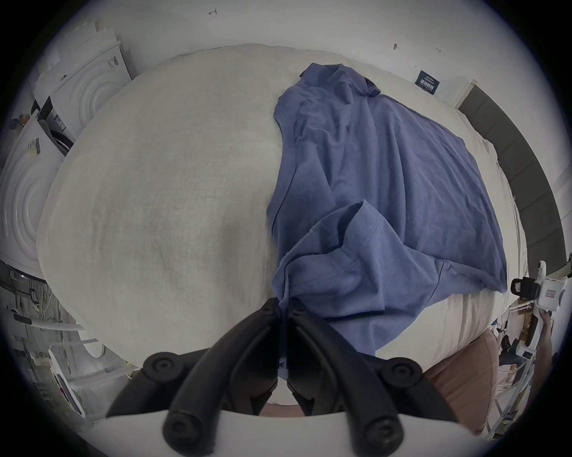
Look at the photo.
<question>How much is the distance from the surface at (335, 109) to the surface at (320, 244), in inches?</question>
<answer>9.1 inches</answer>
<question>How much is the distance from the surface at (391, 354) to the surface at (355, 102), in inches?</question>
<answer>15.6 inches</answer>
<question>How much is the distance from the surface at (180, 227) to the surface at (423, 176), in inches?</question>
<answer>13.6 inches</answer>
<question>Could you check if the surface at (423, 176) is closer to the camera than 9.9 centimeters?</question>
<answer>no</answer>
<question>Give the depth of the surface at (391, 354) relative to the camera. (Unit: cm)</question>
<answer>13.3 centimeters</answer>
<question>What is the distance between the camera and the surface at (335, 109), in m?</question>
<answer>0.219 meters</answer>
